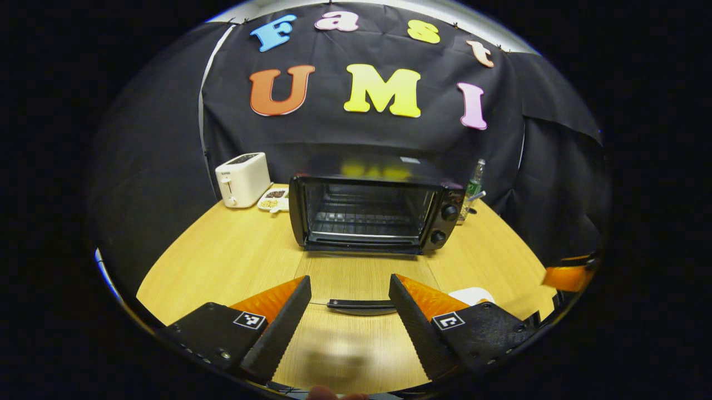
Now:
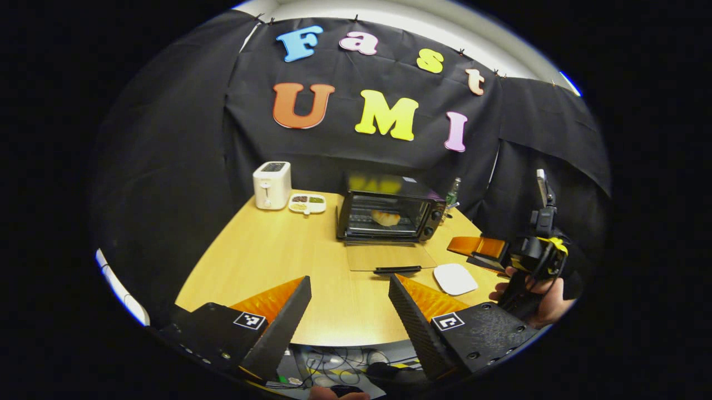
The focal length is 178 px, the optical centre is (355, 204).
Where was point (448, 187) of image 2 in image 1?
[469, 173]
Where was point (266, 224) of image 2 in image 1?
[227, 226]
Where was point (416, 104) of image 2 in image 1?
[417, 75]
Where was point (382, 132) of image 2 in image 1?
[379, 109]
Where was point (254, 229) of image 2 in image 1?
[213, 231]
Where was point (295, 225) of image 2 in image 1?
[257, 227]
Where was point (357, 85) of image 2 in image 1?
[342, 62]
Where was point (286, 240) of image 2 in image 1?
[238, 246]
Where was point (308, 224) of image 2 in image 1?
[273, 224]
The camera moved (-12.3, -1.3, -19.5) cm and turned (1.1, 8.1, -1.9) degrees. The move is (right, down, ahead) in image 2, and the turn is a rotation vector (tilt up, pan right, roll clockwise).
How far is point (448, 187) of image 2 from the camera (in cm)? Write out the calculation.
Match in image 1: (469, 173)
Lens distortion: too large to triangulate
Depth by eye ~ 103.0 cm
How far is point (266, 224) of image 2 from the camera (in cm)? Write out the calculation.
Match in image 1: (227, 226)
Lens distortion: too large to triangulate
Depth by eye ~ 55.5 cm
